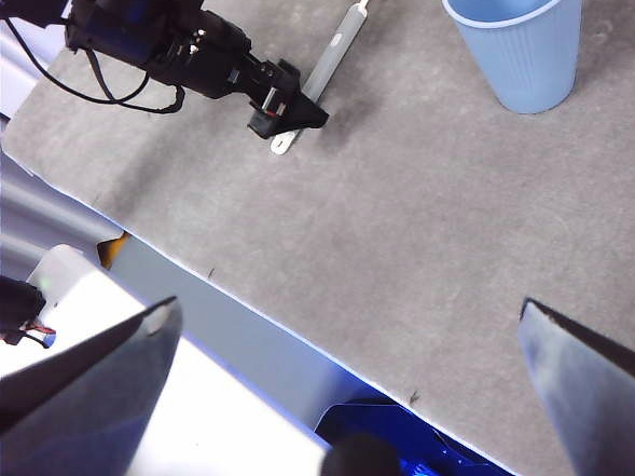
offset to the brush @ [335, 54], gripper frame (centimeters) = 1.6 to the left, then 4.7 up, then 37.9 forward
